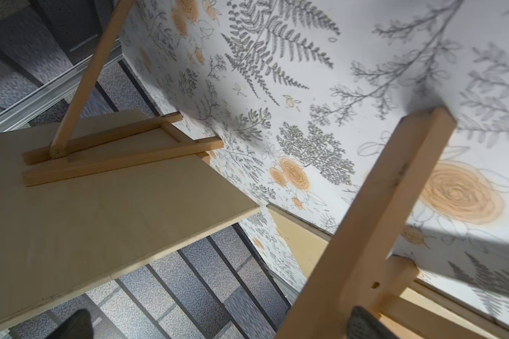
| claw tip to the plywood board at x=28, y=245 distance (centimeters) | 22.5 |
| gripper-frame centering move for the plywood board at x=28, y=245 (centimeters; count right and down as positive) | [-17.6, 7.2] |
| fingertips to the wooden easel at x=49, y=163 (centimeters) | 36.1 |
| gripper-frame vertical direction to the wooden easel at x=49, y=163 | down |
